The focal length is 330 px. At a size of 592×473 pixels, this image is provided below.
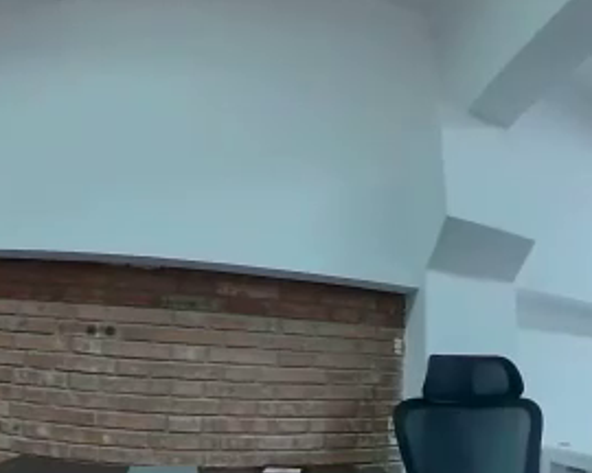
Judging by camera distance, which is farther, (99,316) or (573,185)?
(573,185)

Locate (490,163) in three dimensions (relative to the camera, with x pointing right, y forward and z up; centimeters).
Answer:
(69.4, 111.8, 31.2)

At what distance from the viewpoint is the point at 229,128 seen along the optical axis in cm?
131.0

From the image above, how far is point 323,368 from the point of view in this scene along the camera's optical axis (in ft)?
3.660

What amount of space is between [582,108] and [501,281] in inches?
67.28

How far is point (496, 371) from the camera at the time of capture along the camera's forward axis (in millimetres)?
855

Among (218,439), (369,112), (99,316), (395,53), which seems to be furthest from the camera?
(395,53)

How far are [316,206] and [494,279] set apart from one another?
724 mm

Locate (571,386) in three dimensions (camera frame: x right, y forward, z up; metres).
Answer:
(1.330, 1.121, -0.686)

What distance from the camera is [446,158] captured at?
1.101 metres

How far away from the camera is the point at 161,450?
38.19 inches

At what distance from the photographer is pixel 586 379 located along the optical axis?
1138mm

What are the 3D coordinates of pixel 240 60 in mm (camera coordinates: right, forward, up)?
(-261, 1461, 750)

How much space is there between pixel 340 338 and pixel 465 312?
18.59 inches

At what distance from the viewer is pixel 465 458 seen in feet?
2.434

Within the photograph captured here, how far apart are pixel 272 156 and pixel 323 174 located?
192 millimetres

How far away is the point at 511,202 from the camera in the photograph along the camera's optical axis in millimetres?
1060

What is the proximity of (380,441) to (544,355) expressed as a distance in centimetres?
92.1

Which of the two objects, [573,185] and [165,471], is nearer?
[165,471]

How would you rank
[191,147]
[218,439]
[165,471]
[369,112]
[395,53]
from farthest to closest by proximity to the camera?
[395,53], [369,112], [191,147], [218,439], [165,471]

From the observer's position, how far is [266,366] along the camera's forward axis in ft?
3.632

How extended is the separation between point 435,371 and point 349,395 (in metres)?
0.355

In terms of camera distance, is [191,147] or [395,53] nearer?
[191,147]
